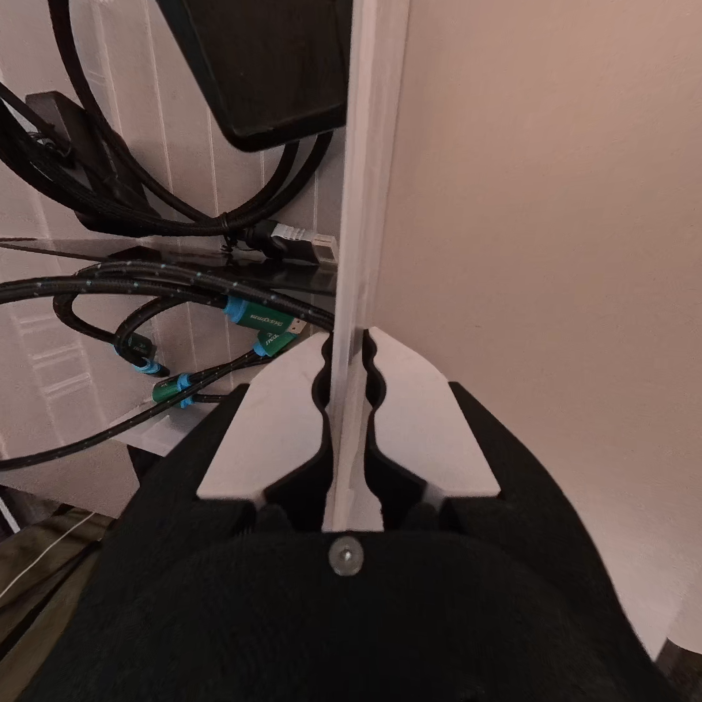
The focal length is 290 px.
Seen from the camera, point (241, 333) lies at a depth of 22.2 cm.
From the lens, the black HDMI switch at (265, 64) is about 7.9 cm away.
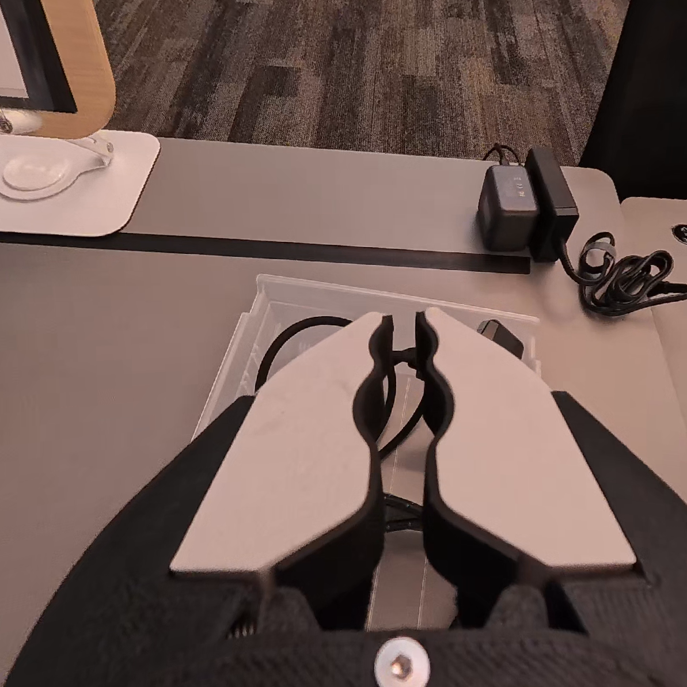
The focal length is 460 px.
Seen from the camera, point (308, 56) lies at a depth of 199.8 cm.
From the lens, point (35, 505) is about 38.8 cm away.
